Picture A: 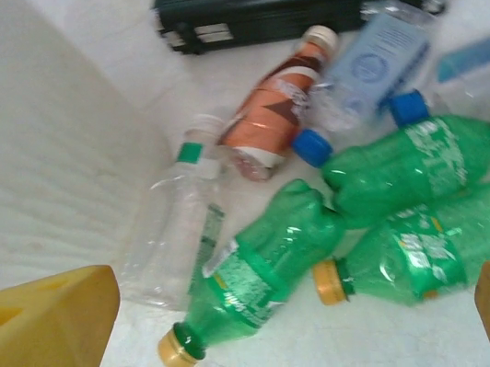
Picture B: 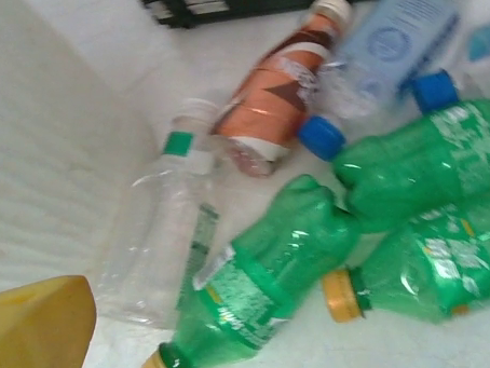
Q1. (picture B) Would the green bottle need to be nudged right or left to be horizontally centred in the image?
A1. left

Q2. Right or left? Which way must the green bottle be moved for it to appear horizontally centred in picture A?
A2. left

